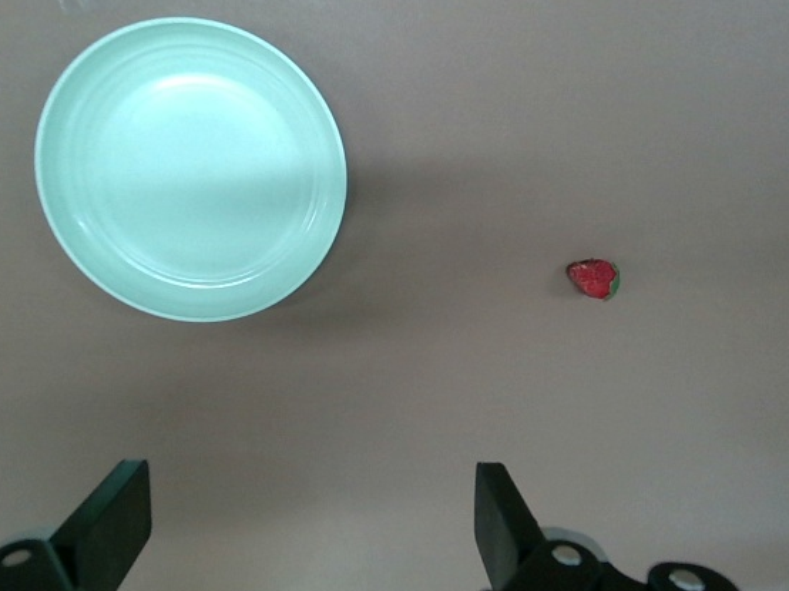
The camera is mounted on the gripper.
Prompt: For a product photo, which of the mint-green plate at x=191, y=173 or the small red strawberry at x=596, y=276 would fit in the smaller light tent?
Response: the small red strawberry

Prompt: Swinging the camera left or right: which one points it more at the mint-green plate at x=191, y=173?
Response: left

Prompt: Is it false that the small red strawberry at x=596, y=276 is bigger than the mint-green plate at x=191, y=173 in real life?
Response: yes

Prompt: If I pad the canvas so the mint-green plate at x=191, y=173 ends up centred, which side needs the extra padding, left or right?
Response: left

